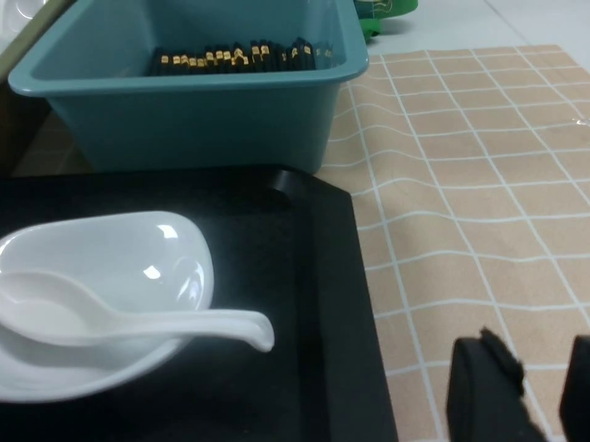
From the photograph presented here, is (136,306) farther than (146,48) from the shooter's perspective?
No

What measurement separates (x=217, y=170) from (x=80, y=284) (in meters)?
0.131

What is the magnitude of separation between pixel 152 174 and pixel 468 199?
0.220 m

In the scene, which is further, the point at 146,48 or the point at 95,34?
the point at 146,48

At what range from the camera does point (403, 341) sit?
27.7 centimetres

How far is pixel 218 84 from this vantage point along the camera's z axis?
1.115 ft

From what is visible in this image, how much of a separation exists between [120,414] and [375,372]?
0.117m

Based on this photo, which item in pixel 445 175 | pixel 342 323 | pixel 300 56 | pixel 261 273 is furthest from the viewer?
pixel 300 56

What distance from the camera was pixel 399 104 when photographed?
0.503m

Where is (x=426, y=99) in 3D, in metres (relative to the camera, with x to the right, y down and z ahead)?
(0.120, -0.111, 0.508)

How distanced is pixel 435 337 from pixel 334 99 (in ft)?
0.566

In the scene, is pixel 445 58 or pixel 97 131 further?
pixel 445 58

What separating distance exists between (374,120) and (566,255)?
0.652 feet

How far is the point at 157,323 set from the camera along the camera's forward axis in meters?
0.262

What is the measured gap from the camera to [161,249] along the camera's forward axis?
1.028ft

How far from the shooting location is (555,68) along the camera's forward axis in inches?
21.62

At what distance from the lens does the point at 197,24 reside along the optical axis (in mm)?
603

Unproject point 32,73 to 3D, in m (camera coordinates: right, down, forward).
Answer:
(-0.164, -0.093, 0.363)

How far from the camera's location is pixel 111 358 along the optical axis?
27.0cm

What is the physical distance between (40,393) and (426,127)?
0.347 meters

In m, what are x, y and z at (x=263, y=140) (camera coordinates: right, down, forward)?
(-0.022, -0.055, 0.386)

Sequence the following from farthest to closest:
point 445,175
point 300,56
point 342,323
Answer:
point 300,56 > point 445,175 > point 342,323

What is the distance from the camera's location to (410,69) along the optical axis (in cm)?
56.7
